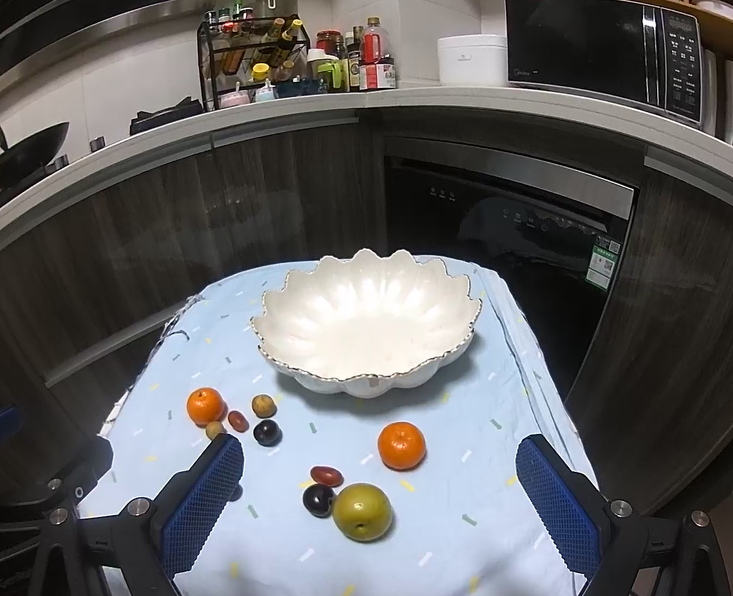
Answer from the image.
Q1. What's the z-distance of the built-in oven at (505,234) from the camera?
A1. 586 mm

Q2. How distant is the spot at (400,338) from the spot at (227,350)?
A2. 249 mm

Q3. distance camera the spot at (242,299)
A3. 572 mm

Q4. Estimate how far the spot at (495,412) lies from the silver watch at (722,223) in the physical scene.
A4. I don't see any silver watch in this image.

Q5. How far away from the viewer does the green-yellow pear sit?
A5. 211 mm

